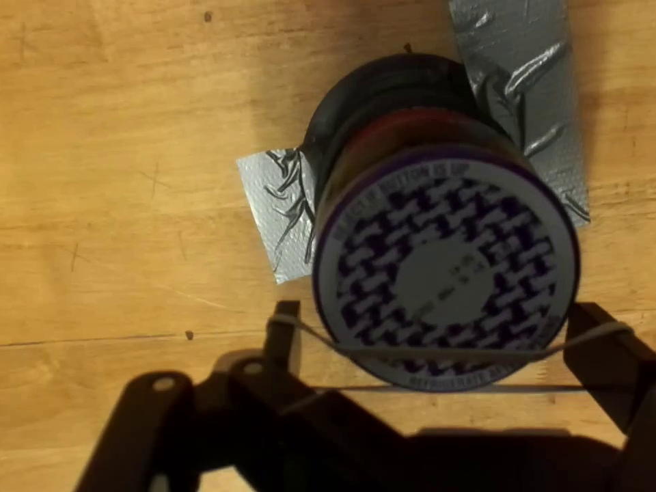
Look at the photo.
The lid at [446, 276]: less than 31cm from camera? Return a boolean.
true
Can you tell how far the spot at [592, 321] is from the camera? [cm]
14.2cm
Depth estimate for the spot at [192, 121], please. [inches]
10.0in
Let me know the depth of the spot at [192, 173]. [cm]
26.4cm
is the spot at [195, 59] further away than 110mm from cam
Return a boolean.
true
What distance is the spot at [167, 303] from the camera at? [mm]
295mm
